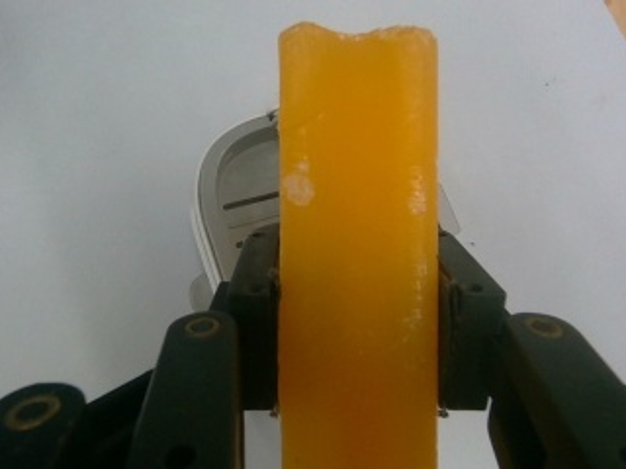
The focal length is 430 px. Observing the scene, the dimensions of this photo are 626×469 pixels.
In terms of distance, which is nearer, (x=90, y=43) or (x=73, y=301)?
(x=73, y=301)

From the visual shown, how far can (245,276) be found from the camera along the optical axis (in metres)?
0.083

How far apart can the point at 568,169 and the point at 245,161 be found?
0.169 m

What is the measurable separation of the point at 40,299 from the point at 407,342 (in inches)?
7.69

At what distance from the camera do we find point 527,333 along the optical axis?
0.070m

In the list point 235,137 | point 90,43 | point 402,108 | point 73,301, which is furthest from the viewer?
point 90,43

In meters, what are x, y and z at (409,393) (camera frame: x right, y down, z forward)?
(0.018, 0.029, 0.078)

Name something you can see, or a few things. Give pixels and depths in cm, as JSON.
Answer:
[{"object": "orange sponge", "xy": [357, 243], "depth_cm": 7.8}, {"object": "white dish", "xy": [223, 196], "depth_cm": 16.5}]

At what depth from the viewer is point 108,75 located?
8.76 inches

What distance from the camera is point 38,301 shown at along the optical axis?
20.3cm

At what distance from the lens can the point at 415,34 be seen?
3.01 inches

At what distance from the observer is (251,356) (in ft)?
0.256

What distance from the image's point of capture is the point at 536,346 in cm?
6.6

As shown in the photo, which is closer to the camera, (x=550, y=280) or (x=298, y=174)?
(x=298, y=174)

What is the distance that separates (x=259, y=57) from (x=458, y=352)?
197 millimetres

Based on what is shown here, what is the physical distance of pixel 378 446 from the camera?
7.8cm

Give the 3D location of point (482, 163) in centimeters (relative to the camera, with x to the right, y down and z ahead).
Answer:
(8.8, -3.7, 22.1)

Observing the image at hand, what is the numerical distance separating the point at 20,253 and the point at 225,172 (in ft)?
0.399
